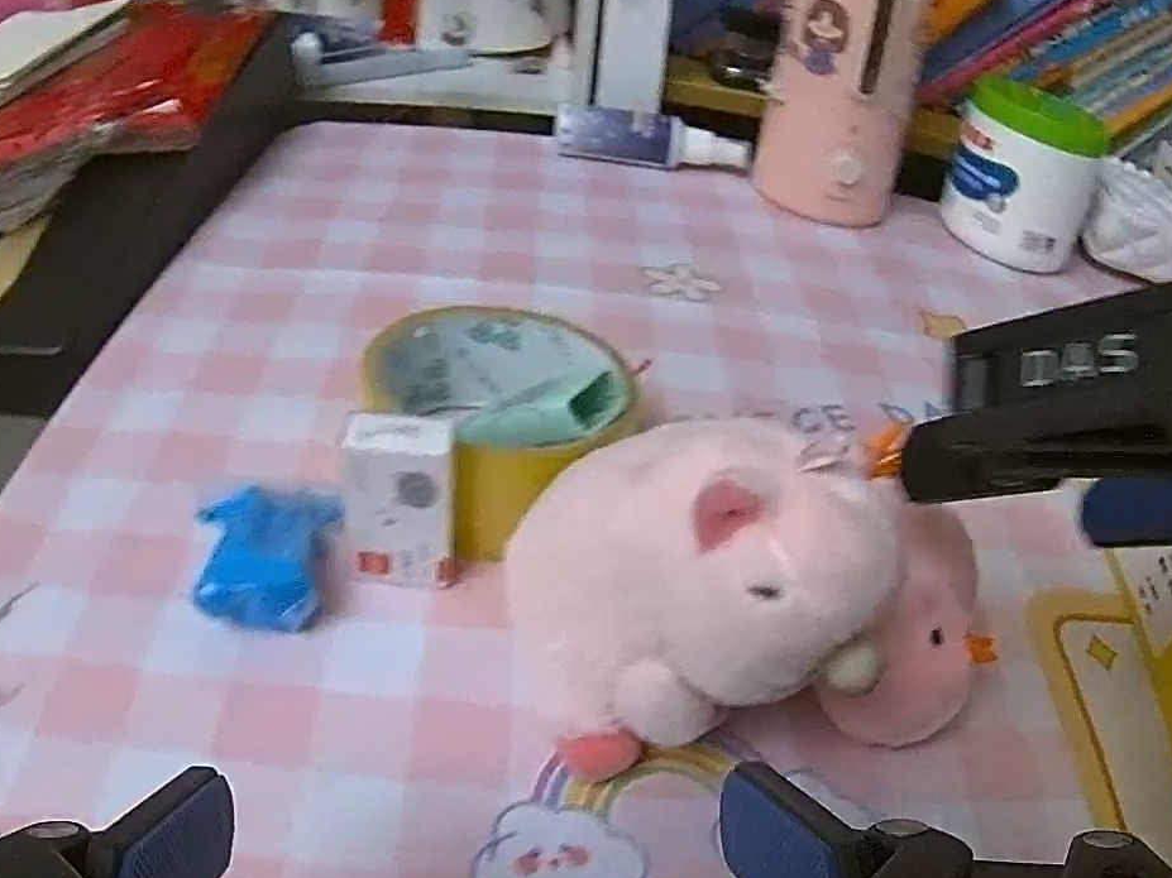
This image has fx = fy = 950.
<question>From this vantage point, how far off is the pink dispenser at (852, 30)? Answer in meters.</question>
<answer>about 0.418 m</answer>
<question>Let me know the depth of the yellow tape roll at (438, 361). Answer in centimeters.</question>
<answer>about 32.8 cm</answer>
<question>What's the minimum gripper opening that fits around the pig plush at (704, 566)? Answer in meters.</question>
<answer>about 0.064 m</answer>
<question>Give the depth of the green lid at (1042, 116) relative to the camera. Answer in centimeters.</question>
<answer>about 42.7 cm</answer>
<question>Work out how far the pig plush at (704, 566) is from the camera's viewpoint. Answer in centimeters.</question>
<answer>about 18.4 cm</answer>
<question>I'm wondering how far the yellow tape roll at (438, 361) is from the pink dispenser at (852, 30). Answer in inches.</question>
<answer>about 12.2 in</answer>
